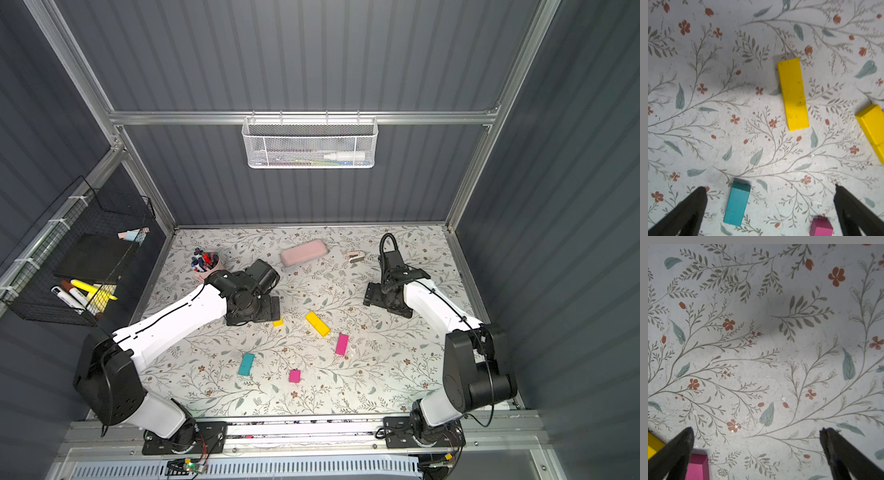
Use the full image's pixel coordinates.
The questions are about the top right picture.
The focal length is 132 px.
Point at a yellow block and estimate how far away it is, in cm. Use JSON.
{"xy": [793, 93], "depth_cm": 17.8}
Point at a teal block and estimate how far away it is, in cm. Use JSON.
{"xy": [737, 204], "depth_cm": 20.1}
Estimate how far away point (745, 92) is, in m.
0.191
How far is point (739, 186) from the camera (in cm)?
20.4
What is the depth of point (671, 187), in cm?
21.1
